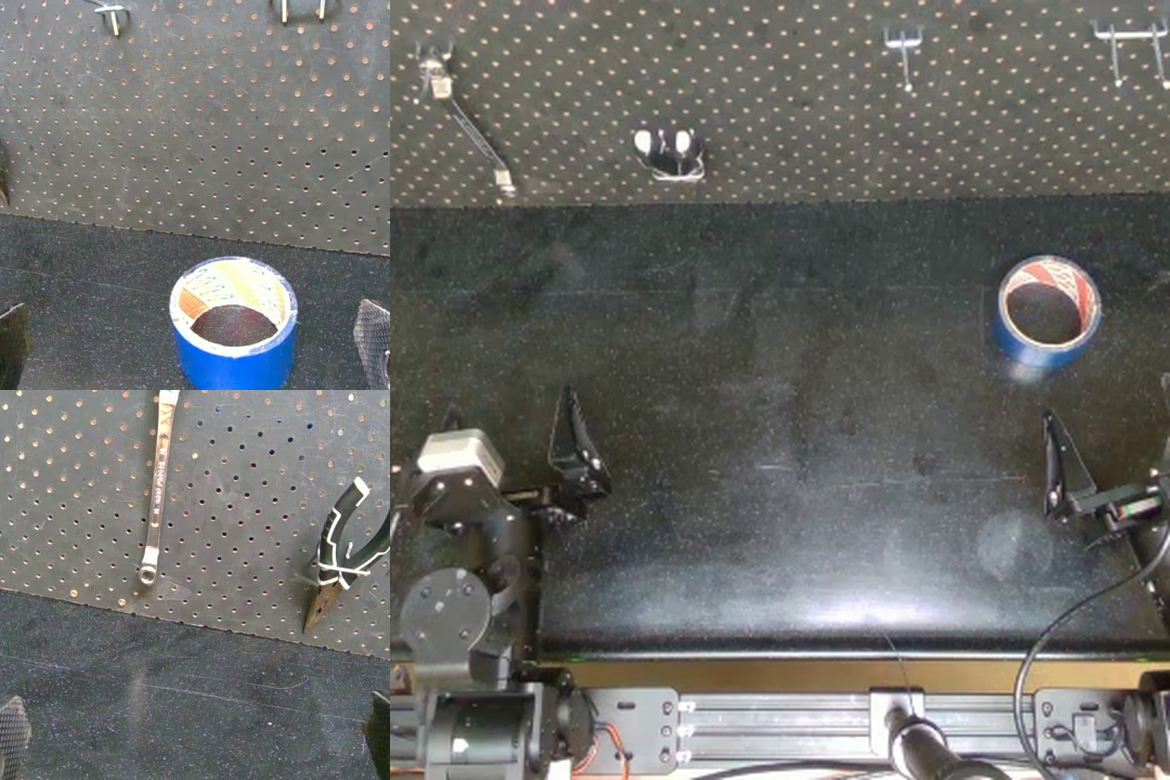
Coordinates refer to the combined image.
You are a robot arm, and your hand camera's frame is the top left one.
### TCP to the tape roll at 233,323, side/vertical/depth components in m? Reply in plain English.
Roughly 0.030 m to the right, 0.156 m down and 0.137 m forward.

